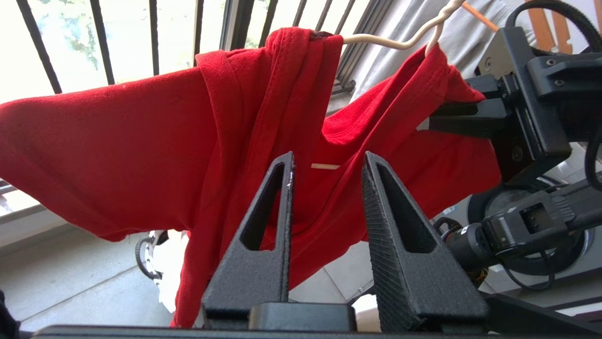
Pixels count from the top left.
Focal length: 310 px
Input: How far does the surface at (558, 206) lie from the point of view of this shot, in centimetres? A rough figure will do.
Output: Around 52 centimetres.
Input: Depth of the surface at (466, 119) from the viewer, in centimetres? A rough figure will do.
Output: That's 23 centimetres.
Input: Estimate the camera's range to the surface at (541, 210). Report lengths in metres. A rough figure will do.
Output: About 0.54 metres.
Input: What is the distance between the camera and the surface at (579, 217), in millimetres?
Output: That's 497 millimetres.
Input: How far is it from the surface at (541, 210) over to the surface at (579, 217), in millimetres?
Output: ~51 millimetres
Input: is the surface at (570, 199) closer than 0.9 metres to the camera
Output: yes
